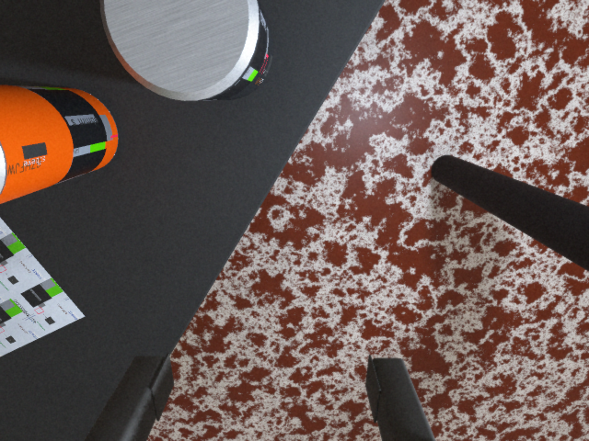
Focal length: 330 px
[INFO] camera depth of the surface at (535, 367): 134 centimeters
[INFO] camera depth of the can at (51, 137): 20 centimeters
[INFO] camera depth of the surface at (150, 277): 33 centimeters
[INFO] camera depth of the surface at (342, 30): 25 centimeters
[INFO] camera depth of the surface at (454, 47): 95 centimeters
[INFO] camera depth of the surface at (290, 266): 119 centimeters
